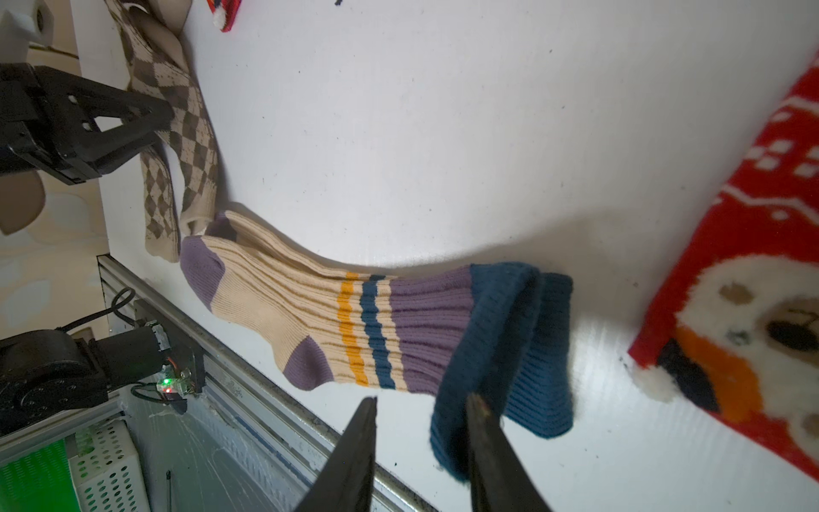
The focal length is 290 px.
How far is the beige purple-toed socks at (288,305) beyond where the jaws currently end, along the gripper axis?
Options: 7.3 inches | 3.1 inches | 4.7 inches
4.7 inches

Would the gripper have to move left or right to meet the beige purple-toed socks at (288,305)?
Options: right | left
left

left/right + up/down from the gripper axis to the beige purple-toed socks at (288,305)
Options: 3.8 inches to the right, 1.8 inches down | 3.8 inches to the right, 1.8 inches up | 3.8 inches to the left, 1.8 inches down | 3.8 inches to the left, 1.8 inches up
3.8 inches to the left, 1.8 inches down

